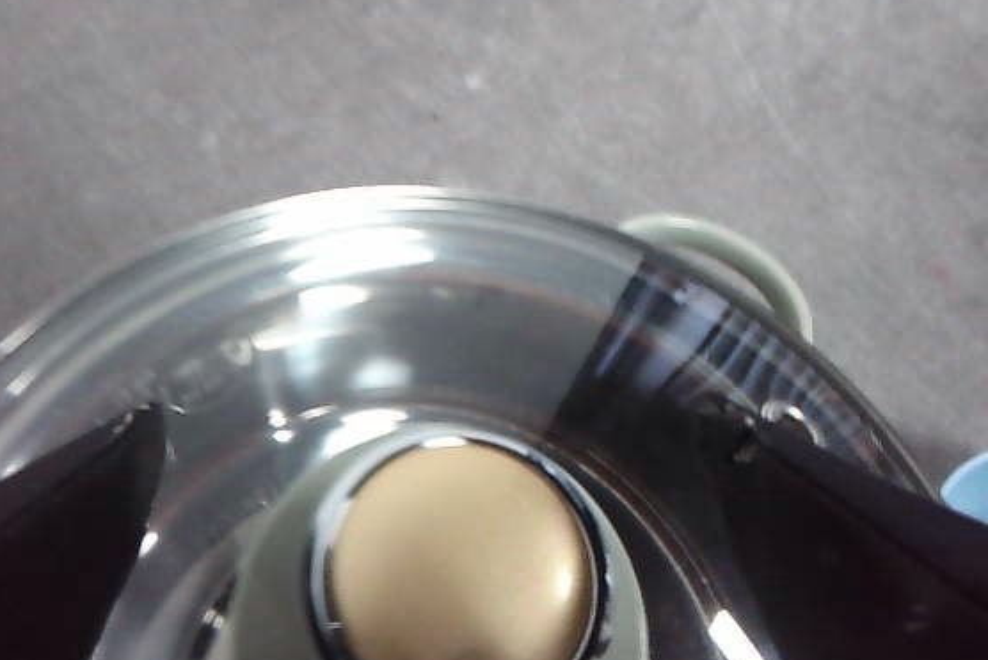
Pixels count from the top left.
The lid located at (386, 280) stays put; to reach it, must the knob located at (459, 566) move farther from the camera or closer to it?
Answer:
Farther
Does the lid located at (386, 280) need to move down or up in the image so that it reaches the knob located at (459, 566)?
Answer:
Down
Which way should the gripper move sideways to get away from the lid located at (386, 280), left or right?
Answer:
Right
